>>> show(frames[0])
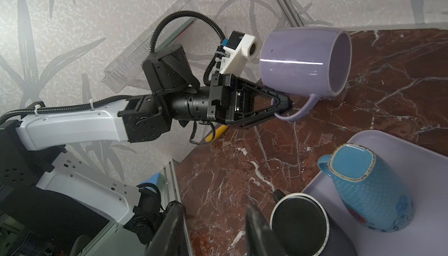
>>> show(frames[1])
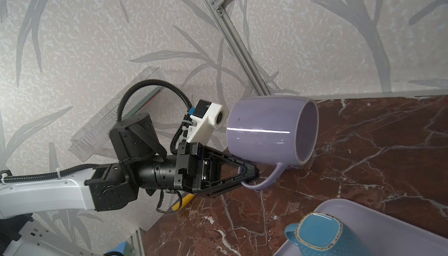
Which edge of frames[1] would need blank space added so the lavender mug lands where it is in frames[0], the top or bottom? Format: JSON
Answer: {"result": "bottom"}
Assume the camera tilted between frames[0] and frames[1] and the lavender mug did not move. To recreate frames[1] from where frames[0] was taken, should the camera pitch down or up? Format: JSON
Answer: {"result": "up"}
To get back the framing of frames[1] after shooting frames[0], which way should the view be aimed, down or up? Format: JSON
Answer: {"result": "up"}
